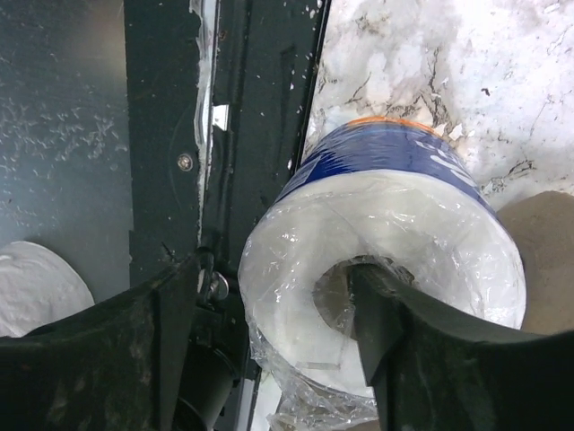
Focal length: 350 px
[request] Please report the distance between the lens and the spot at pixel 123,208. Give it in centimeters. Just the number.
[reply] 27.9
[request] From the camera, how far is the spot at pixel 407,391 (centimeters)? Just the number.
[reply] 7.9
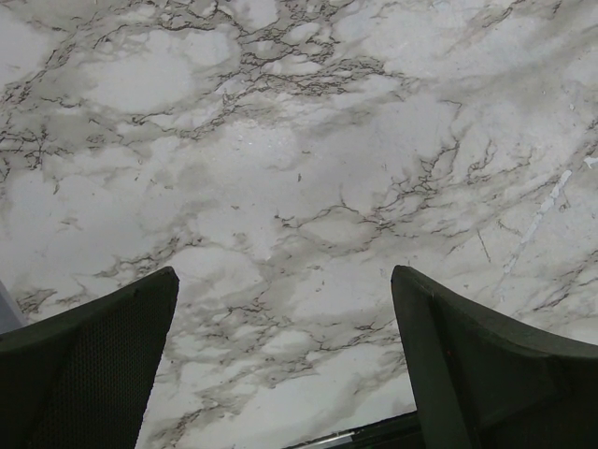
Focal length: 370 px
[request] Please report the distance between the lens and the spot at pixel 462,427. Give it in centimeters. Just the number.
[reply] 8.8
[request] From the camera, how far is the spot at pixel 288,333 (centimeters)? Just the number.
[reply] 32.0
